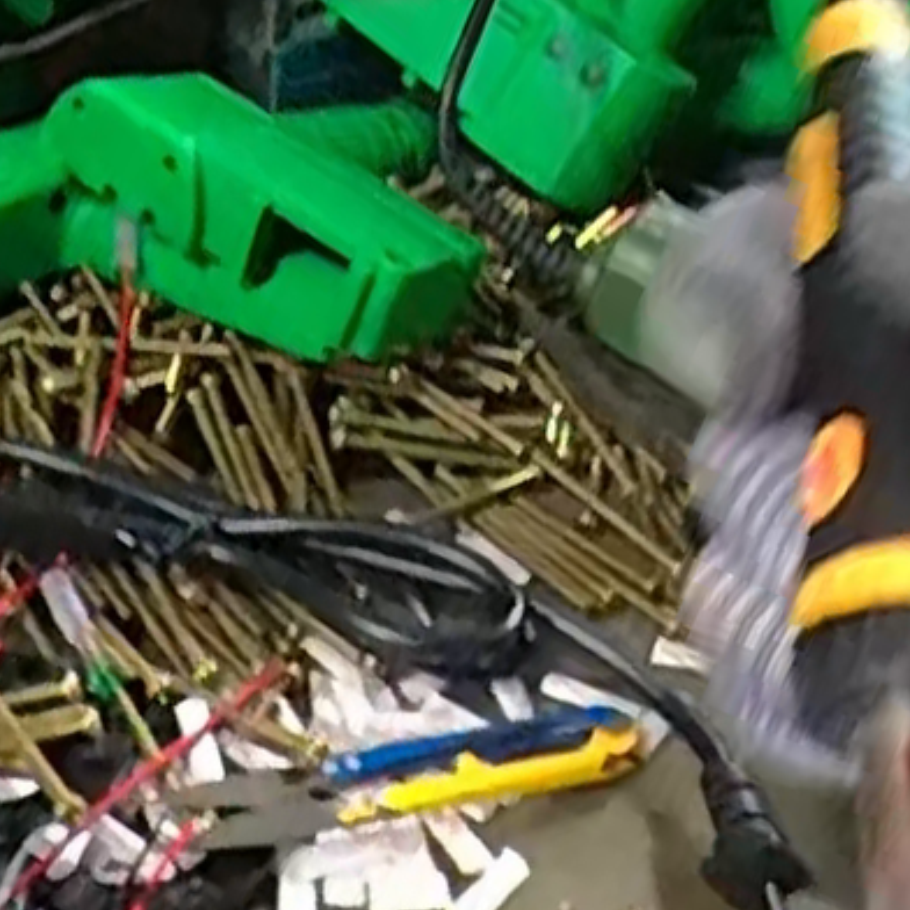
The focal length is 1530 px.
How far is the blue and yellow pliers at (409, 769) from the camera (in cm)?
31.2
